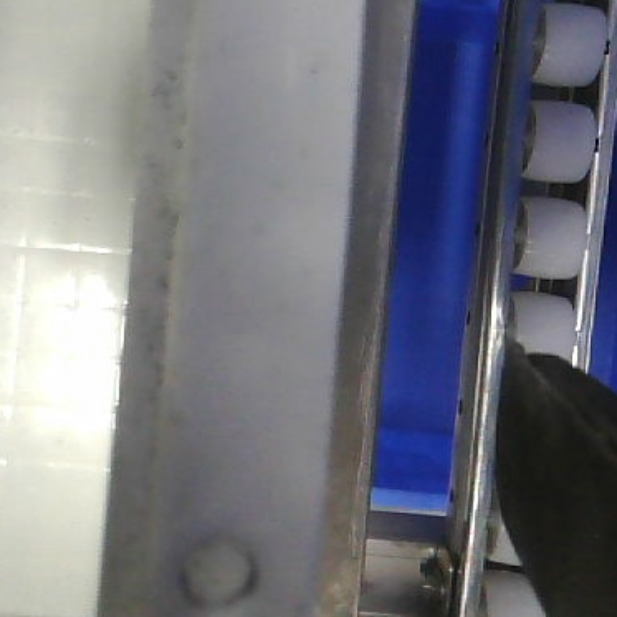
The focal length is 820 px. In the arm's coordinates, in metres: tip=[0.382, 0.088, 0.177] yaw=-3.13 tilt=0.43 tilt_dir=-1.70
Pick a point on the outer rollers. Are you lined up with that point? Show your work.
Outer rollers: pixel (561, 48)
Going straight down, the gripper lands at: (257, 404)
Offset right in the image: about 0.126 m
Offset up in the image: about 0.100 m
Image right, in the arm's axes = (cos(yaw), sin(yaw)) = (cos(-3.13), sin(-3.13)) = (-1.000, -0.012)
Image up, in the arm's axes = (-sin(yaw), cos(yaw)) = (0.012, -1.000)
Move = offset right * image right + offset up * image up = 0.126 * (-1.000, -0.012) + 0.100 * (0.012, -1.000) = (-0.125, -0.102) m
New position = tip + move = (0.382, 0.088) + (-0.125, -0.102) = (0.257, -0.014) m
Length of the move = sqrt((-0.125)^2 + (-0.102)^2) = 0.161 m
Lined up (within 0.02 m)? 0.161 >= 0.02, so no
